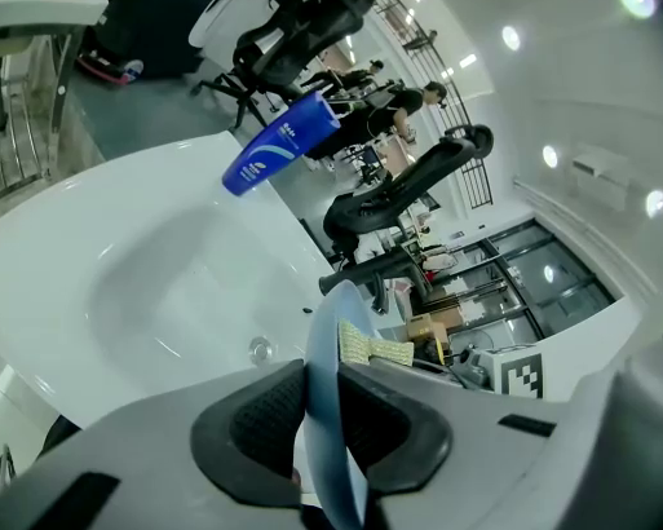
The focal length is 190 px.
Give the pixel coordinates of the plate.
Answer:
(326, 379)

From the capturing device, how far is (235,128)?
1005mm

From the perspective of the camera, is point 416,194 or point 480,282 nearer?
point 416,194

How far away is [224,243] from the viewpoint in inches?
9.91

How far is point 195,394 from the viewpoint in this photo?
0.058 meters

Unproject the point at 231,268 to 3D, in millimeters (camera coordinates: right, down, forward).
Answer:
(-145, 4, 263)

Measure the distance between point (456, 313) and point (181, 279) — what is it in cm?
494.4

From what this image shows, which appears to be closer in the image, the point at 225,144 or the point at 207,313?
the point at 207,313

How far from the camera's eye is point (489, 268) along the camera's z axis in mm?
4271

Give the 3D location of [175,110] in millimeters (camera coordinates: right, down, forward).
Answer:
(-801, -831, 680)

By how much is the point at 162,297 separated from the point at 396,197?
82.6cm

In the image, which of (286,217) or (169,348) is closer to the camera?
(169,348)

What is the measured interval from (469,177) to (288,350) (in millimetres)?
6607

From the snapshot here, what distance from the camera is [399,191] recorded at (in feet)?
2.532

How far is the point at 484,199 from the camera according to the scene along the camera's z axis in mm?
5062

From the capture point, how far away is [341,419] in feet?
0.286

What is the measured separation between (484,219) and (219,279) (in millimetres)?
6810

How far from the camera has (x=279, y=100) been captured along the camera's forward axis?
106.7 centimetres
